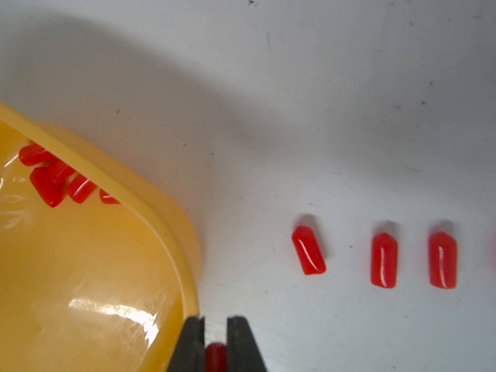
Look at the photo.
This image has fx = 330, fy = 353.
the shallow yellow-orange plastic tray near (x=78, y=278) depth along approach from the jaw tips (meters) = 0.078
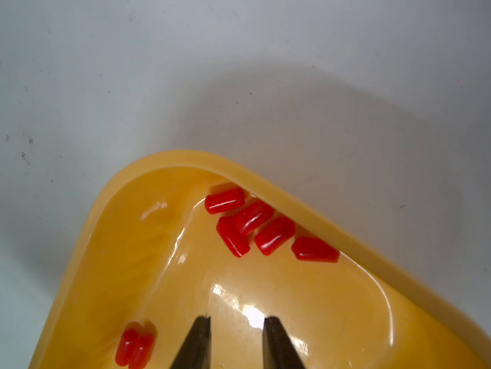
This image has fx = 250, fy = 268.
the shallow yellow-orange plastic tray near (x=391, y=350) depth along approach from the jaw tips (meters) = 0.016
